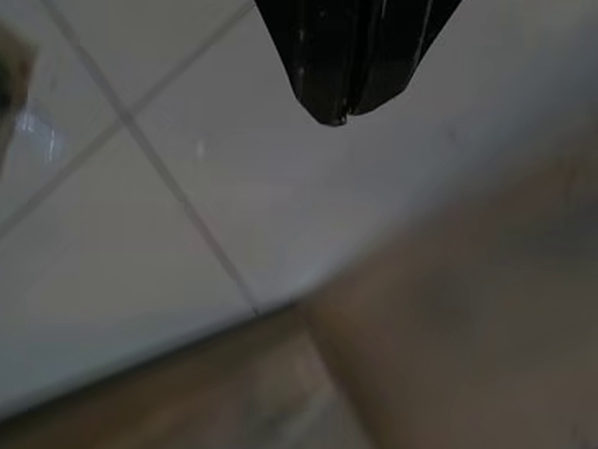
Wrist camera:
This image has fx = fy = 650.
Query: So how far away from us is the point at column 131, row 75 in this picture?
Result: The camera is 77.3 cm from the point at column 131, row 75.
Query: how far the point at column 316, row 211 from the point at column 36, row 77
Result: ~40.9 cm
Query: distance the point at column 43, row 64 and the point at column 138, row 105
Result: I get 15.2 cm.
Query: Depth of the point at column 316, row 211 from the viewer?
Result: Looks like 71.4 cm.
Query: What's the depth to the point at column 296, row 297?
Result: I'd say 72.3 cm.
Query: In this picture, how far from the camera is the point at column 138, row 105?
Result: 77.2 cm from the camera.
